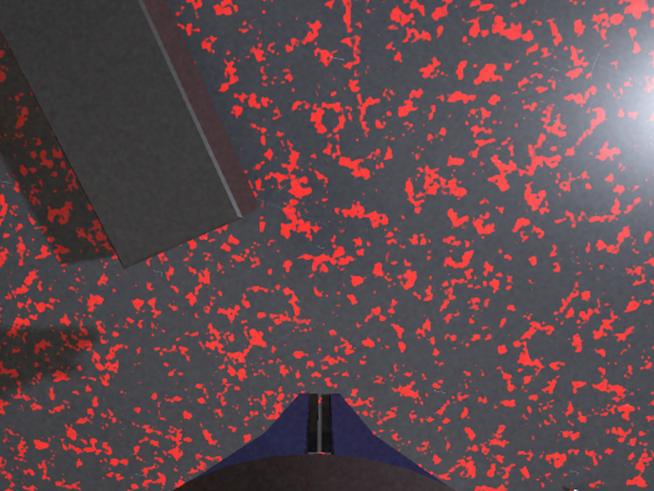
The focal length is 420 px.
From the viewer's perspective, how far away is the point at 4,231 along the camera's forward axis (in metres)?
0.204

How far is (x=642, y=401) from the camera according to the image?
224mm

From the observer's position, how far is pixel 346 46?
0.189 metres

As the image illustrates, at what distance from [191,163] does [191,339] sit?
10.3 centimetres

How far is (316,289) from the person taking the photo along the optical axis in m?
0.211

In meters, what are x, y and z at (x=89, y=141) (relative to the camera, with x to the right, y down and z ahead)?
(-0.090, -0.039, 0.153)

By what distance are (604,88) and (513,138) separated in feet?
0.144

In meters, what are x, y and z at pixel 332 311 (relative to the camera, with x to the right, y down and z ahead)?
(0.002, 0.034, 0.213)

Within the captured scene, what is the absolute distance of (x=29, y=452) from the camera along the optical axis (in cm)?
23.0

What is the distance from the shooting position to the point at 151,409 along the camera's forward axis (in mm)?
224

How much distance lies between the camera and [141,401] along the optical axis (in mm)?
223

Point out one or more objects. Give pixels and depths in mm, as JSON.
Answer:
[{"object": "block", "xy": [115, 88], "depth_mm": 150}]

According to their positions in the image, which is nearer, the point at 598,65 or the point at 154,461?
the point at 598,65

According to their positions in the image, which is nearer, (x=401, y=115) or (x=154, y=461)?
(x=401, y=115)

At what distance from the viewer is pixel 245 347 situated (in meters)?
0.217

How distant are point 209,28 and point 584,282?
8.51 inches

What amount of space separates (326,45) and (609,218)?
0.512ft
